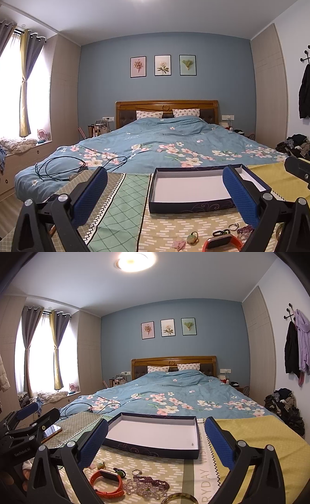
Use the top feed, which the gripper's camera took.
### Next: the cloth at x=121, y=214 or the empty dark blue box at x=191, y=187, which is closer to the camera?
The cloth is closest.

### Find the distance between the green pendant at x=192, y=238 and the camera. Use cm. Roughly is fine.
Around 18 centimeters.

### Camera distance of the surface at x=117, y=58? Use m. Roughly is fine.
About 2.53 meters.

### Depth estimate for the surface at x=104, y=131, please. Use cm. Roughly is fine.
Roughly 253 centimeters.

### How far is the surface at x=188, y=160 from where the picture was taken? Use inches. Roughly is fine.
Estimated at 29 inches.

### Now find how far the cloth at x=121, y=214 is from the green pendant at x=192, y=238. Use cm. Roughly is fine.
Estimated: 16 centimeters.

